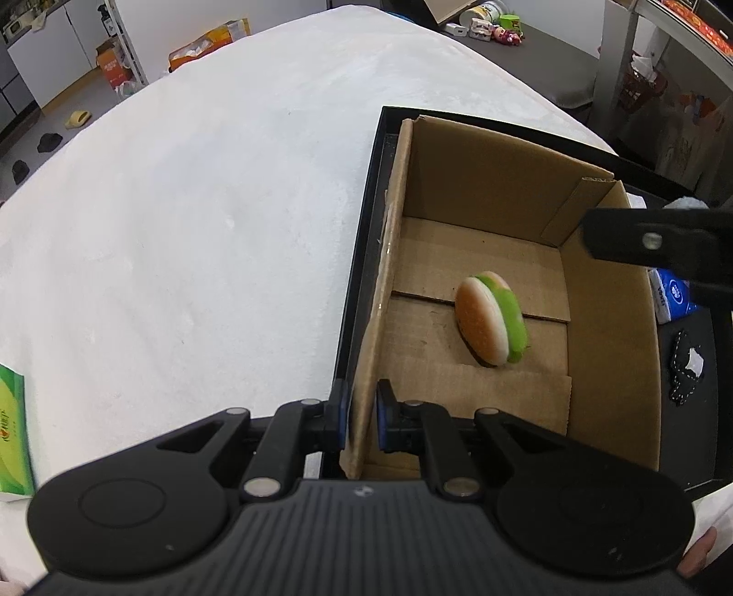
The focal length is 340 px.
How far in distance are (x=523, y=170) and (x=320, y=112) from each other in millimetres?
245

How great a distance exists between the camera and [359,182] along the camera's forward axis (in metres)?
0.287

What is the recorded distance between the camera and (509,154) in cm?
18.1

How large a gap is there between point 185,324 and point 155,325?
0.030 meters

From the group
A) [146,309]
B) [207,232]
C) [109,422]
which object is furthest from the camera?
[207,232]

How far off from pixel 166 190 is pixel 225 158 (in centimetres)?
7.0

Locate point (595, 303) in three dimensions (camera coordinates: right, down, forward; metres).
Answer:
(0.158, -0.002, 0.190)

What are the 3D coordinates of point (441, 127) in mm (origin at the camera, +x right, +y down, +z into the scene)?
(47, -105, 176)

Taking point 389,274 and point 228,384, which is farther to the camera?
point 228,384

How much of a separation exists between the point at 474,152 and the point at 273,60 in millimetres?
393

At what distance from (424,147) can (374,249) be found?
83 mm

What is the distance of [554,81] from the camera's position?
1.402 feet

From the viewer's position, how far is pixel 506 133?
28.2 centimetres

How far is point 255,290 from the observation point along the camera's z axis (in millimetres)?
247

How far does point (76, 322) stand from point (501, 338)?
353 mm

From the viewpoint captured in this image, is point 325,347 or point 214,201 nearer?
point 325,347

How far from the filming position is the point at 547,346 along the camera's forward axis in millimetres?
219

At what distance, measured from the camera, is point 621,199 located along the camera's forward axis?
16.1 cm

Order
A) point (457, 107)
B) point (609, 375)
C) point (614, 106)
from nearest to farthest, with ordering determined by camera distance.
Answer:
point (609, 375) < point (457, 107) < point (614, 106)

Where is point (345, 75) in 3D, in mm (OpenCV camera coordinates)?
(-19, -296, 366)

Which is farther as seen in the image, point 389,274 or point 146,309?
point 146,309

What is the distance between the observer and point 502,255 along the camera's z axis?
0.242 m

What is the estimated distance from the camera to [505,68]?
43.2 cm
